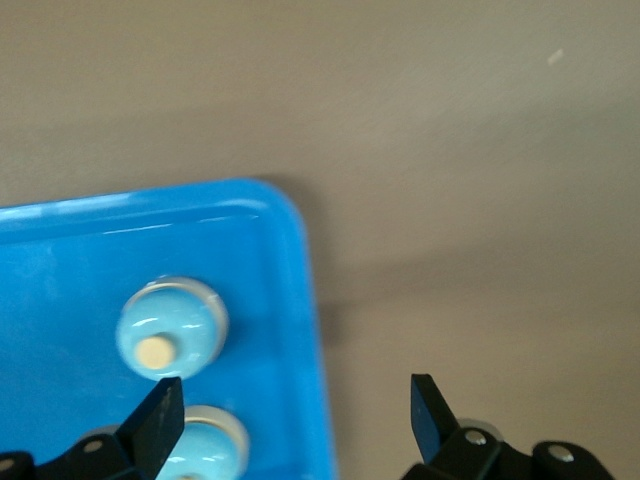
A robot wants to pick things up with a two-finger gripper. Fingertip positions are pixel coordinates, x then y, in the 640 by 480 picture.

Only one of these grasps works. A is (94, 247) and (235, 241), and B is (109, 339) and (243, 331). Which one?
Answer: B

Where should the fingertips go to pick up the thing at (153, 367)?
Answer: [[121, 284], [233, 359]]

